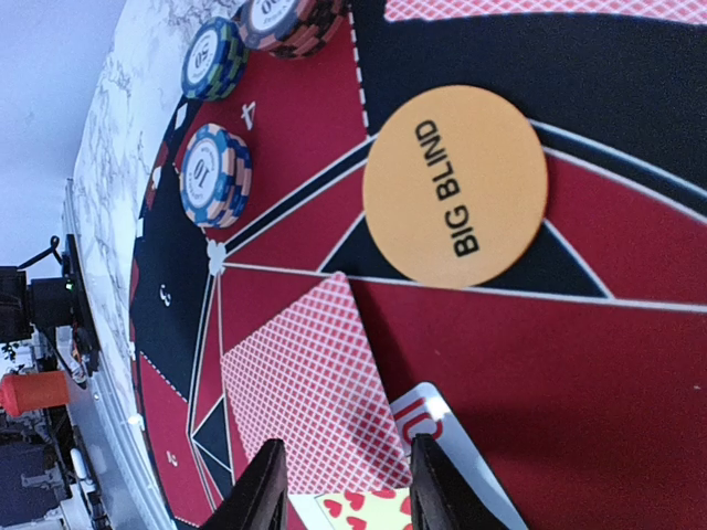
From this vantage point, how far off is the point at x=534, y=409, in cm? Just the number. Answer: 7.6
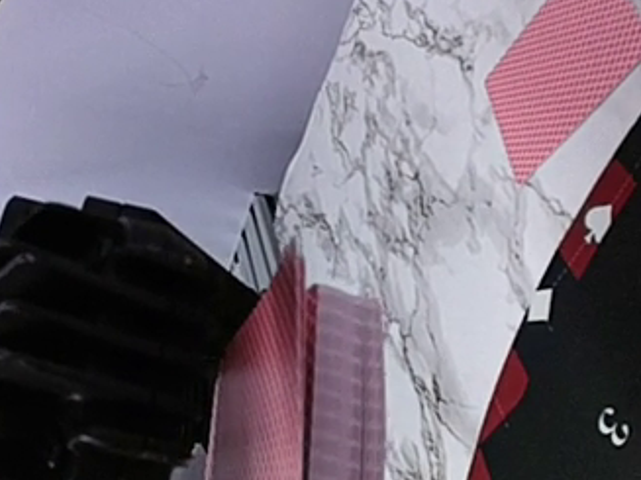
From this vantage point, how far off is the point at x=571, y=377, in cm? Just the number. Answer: 22.8
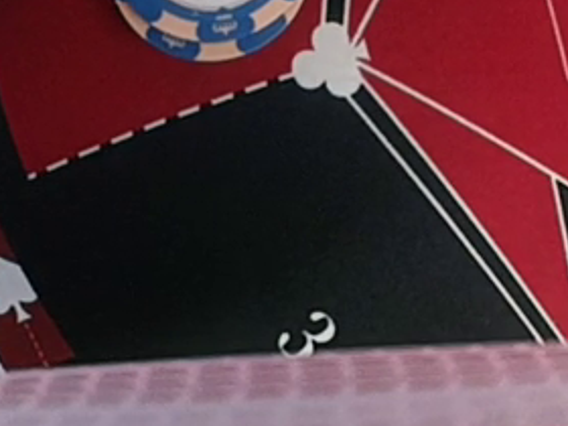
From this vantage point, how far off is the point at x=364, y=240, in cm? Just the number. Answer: 15.8
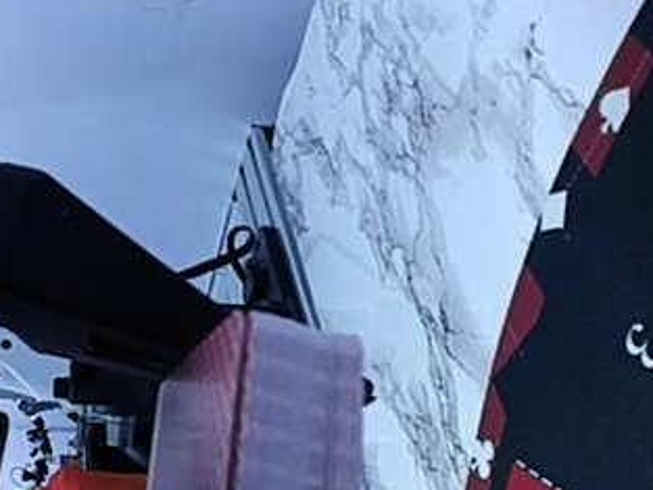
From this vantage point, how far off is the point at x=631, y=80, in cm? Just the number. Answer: 19.8
